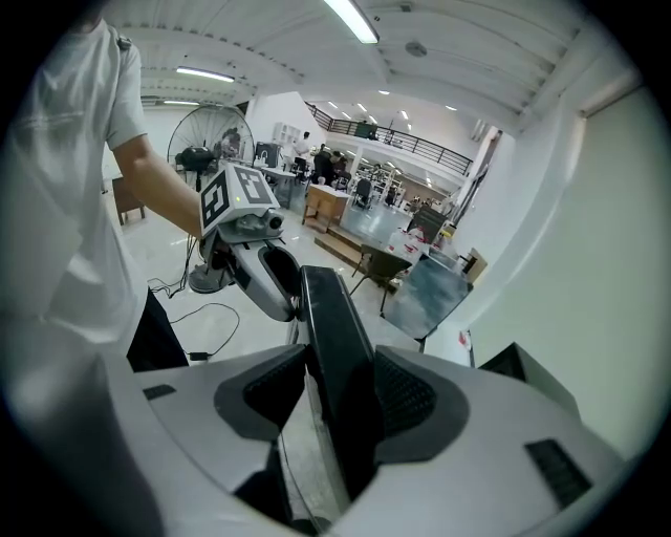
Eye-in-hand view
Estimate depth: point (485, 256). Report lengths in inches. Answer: 43.1in
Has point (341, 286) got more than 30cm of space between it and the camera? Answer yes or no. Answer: no
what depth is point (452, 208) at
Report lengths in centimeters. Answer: 420.8cm
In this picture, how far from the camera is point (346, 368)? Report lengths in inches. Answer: 3.9in
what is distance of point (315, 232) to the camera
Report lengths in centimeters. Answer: 267.3cm
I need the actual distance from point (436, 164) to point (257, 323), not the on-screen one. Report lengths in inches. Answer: 276.9in
